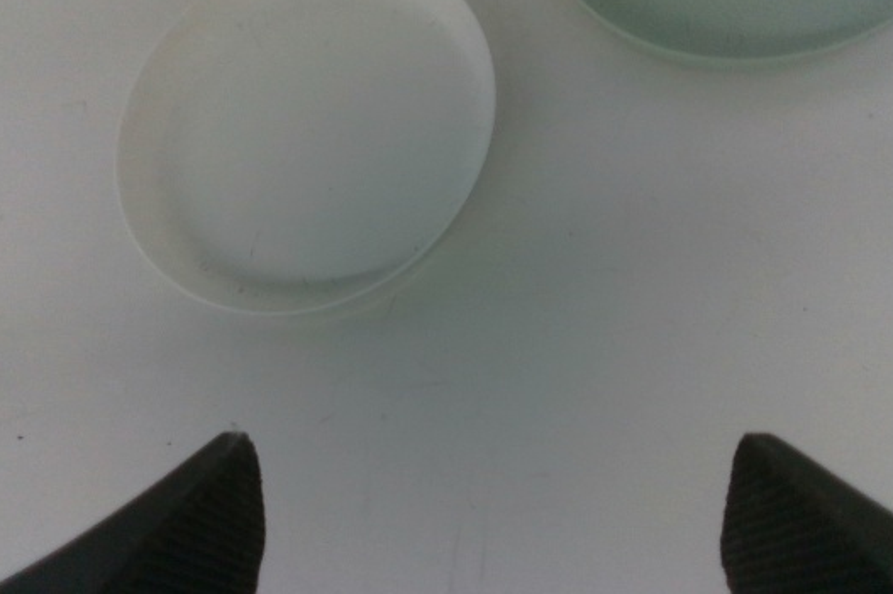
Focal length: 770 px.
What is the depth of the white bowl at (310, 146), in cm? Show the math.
True size ≈ 18.6 cm
Edges: (119, 149), (488, 149)
Apparent size = 488 - 119 = 369 px
Distance = focal length × true size / apparent size = 770 × 18.6 / 369 = 38.8 cm
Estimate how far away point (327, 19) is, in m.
0.392
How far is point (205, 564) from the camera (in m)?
0.096
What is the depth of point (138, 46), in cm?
40.6
